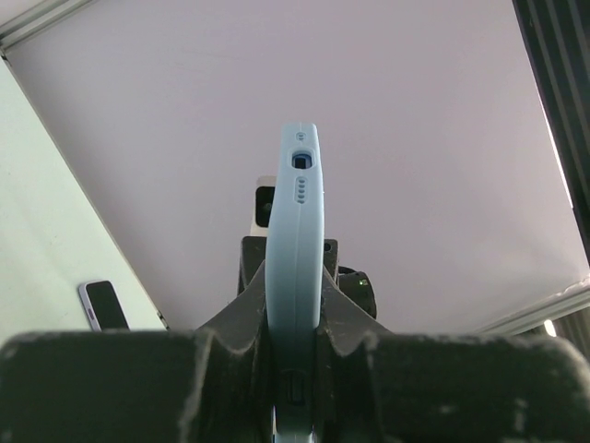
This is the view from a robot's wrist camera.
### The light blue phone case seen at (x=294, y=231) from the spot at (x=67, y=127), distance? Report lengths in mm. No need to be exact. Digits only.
857

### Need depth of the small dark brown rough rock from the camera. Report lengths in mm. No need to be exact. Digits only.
Not visible.

